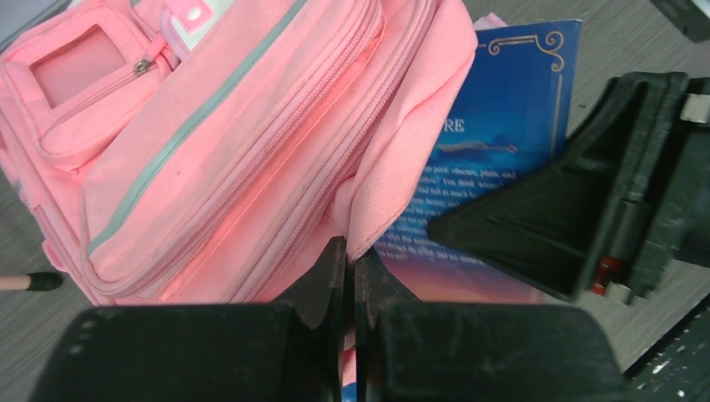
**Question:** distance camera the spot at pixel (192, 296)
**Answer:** 17 cm

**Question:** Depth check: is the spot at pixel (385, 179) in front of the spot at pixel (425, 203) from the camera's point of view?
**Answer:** Yes

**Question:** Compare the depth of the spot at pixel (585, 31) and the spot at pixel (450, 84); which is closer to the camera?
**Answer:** The spot at pixel (450, 84)

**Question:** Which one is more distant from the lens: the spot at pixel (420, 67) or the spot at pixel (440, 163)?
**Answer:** The spot at pixel (440, 163)

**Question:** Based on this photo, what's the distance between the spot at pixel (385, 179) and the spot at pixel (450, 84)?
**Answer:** 4 cm

